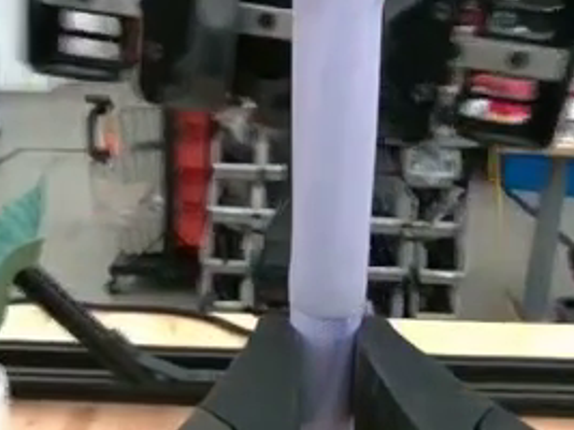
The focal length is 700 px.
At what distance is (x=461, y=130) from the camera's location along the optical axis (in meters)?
0.240

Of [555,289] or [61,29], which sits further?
[555,289]

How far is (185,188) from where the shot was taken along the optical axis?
100.91 inches

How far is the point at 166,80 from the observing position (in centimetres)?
21.7

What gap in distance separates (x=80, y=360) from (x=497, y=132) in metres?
0.499

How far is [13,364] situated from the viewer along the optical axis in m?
0.631

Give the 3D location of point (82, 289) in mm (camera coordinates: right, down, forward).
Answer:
(-823, 298, 2734)

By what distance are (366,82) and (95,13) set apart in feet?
0.566

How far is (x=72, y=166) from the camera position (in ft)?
14.777

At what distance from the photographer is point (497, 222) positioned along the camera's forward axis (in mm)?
3541

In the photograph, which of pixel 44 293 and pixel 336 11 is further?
pixel 44 293

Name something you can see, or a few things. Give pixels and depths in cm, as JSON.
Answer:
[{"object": "purple pen", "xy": [334, 117], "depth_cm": 9.2}]

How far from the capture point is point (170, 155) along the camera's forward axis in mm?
2568

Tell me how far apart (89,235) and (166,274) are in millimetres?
860

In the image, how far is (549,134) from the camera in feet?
0.784

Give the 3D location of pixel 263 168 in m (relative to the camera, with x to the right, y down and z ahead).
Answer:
(-0.077, -0.142, 2.149)

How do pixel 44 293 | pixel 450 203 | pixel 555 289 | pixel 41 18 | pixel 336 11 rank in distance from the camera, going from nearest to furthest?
pixel 336 11
pixel 41 18
pixel 44 293
pixel 450 203
pixel 555 289

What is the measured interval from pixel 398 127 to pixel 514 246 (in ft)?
10.426
